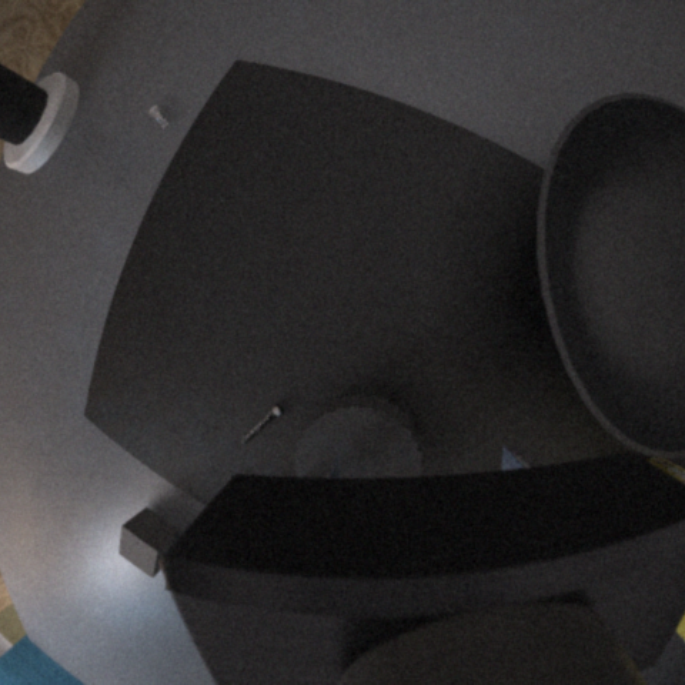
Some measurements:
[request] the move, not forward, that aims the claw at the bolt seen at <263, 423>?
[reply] left by 7.6 centimeters; up by 0.9 centimeters
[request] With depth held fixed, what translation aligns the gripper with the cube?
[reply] left by 15.5 centimeters; down by 6.5 centimeters
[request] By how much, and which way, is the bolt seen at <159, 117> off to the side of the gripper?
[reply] left by 15.4 centimeters
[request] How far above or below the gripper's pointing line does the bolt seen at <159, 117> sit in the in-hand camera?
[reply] up by 18.8 centimeters
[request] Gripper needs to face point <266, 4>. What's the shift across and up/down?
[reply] left by 9.6 centimeters; up by 28.0 centimeters
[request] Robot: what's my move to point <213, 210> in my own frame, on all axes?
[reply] left by 10.7 centimeters; up by 12.0 centimeters; forward by 3.7 centimeters
